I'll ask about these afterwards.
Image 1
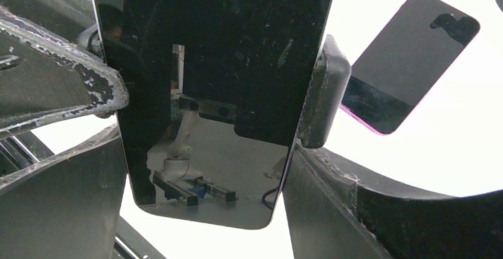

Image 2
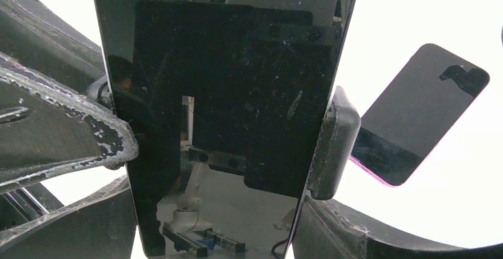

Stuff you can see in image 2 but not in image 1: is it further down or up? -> up
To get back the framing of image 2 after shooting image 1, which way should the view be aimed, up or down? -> up
